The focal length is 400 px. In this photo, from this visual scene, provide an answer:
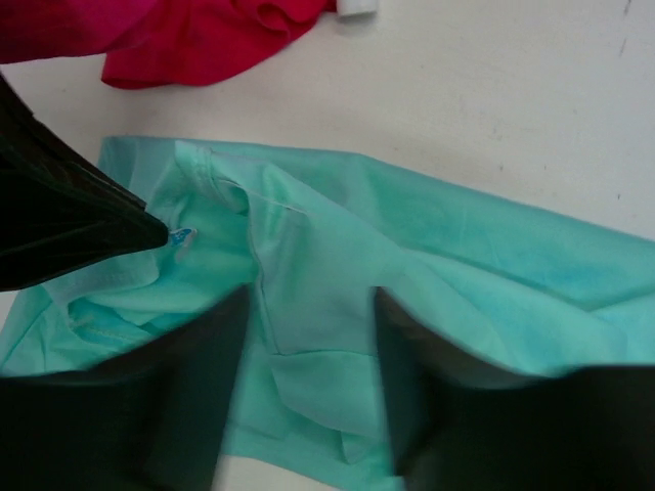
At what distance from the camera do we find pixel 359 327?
0.21m

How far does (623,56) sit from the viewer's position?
11.37 inches

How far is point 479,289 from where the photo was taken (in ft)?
0.87

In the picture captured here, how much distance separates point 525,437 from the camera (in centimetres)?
3.9

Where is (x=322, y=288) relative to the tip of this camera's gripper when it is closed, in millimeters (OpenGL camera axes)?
(4, -2, -53)

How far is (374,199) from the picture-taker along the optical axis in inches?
11.04

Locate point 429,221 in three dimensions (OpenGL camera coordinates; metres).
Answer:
(0.070, 0.021, -0.276)

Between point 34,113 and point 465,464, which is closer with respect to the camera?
point 465,464

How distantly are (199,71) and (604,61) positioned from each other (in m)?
0.30

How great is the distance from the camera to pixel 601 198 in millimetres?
275

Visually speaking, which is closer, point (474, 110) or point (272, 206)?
point (272, 206)

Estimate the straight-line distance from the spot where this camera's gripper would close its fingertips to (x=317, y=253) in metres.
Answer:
0.05

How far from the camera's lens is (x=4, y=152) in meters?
0.14

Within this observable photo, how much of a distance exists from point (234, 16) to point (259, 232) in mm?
194

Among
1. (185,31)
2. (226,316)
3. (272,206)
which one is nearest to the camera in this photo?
(226,316)

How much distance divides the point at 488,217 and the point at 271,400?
18.8cm

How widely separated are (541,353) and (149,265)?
257 mm

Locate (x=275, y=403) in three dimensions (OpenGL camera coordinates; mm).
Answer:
(-34, -98, -258)

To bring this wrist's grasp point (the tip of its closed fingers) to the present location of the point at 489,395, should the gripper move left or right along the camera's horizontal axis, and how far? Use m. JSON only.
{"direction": "right", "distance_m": 0.023}

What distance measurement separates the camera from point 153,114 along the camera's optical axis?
31.5 cm

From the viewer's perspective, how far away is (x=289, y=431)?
0.26 metres

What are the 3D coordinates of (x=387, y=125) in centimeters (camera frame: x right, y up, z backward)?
(4.4, 9.4, -29.7)

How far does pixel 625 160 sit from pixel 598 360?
14.1cm

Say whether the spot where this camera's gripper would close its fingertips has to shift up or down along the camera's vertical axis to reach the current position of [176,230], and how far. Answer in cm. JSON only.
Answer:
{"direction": "up", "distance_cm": 2.9}

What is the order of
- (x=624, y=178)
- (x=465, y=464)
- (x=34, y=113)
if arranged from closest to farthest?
(x=465, y=464)
(x=624, y=178)
(x=34, y=113)

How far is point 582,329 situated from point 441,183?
0.430ft
